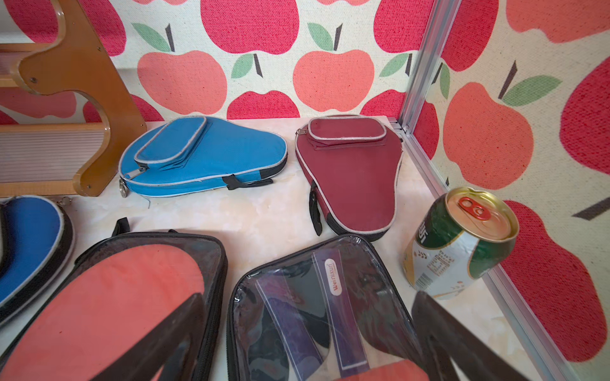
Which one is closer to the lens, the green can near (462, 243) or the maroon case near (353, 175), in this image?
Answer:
green can
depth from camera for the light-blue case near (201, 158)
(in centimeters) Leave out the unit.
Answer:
35.1
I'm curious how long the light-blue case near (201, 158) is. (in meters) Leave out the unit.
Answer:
0.274
